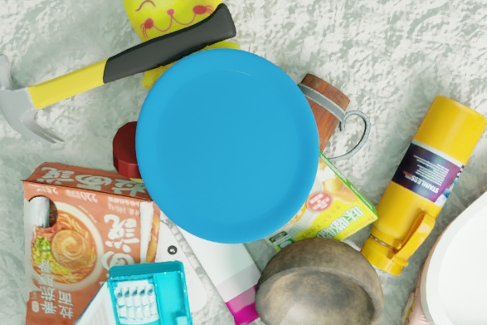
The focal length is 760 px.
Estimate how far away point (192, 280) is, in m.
1.000
